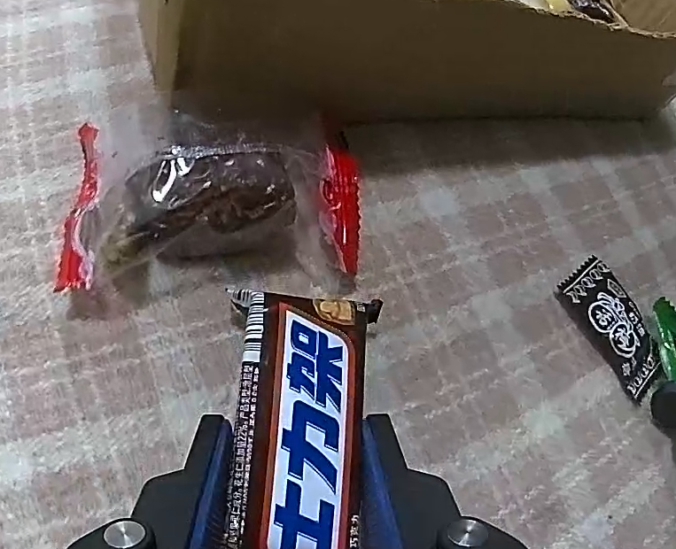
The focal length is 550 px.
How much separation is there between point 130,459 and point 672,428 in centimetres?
17.1

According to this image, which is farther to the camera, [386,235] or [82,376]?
[386,235]

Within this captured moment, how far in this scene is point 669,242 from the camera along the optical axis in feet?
0.696

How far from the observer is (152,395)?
12.5cm

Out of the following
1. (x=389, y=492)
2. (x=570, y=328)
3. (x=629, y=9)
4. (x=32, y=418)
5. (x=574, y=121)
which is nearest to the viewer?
(x=389, y=492)

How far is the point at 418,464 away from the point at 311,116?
0.102 m

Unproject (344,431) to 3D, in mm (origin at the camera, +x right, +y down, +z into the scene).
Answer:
(2, 33, 110)

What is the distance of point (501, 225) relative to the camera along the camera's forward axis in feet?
0.599

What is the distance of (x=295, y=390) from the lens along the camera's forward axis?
0.112 metres

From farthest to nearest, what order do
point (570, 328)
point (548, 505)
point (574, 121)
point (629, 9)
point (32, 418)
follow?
point (629, 9), point (574, 121), point (570, 328), point (548, 505), point (32, 418)

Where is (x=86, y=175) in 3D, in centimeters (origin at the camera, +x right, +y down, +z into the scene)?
(-6.9, -2.8, 13.8)

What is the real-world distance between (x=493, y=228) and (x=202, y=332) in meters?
0.103

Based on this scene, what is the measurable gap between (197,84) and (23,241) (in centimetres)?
6.4

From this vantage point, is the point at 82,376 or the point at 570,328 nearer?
the point at 82,376

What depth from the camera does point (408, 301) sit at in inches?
6.22

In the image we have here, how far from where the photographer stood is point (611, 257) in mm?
194

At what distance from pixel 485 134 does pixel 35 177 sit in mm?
159

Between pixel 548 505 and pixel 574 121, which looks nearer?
pixel 548 505

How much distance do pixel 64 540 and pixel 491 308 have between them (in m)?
0.136

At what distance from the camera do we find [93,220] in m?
0.126

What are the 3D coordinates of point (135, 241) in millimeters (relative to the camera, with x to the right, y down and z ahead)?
(-48, -8, 122)

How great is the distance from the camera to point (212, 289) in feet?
0.464

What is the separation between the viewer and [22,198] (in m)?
0.135
